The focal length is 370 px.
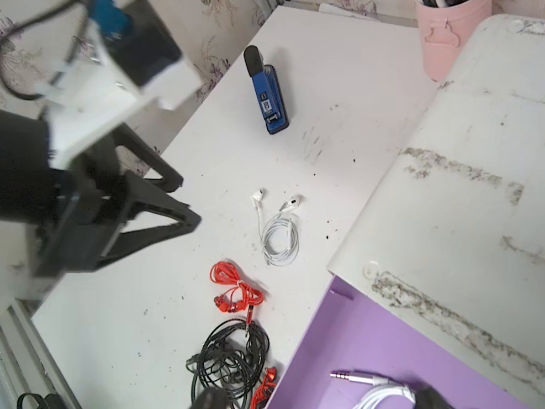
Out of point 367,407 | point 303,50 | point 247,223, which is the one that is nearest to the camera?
point 367,407

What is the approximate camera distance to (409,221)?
196 mm

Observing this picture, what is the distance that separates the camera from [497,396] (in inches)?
7.93

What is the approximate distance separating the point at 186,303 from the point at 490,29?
1.505 feet

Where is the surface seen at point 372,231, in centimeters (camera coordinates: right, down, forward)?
(5.8, 1.4, 20.5)

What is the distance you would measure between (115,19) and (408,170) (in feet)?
0.56

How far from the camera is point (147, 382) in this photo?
0.50 m

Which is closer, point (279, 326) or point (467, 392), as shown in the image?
point (467, 392)

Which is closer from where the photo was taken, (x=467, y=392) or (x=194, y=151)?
(x=467, y=392)

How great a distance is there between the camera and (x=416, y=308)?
0.576 feet

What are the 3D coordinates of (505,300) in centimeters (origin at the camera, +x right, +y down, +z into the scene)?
(10.6, 4.0, 15.9)

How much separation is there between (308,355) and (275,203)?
31.6 cm

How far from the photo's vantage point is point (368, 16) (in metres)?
0.66

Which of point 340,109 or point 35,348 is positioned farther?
point 35,348

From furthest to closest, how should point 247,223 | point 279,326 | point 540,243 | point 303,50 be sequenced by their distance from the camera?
1. point 303,50
2. point 247,223
3. point 279,326
4. point 540,243

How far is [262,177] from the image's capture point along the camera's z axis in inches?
22.49

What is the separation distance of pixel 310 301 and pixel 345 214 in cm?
11.4

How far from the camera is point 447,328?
0.17m

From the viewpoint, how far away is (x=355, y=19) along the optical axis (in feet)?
2.11

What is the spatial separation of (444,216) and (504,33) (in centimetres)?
12.2

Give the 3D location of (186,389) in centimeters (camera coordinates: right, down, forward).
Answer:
(-10.1, 20.9, 46.9)

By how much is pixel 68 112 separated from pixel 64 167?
0.03m

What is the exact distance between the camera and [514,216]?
0.17 m
